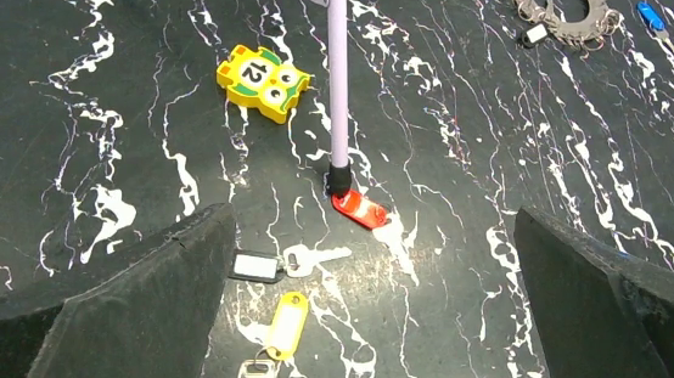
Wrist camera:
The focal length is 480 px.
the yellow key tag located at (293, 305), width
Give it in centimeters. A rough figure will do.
2 centimeters
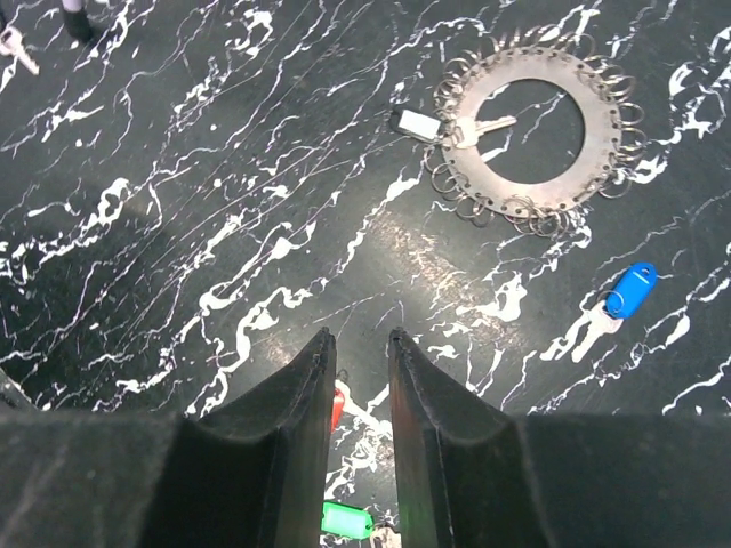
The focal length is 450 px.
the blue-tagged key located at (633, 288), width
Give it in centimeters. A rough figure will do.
2 centimeters
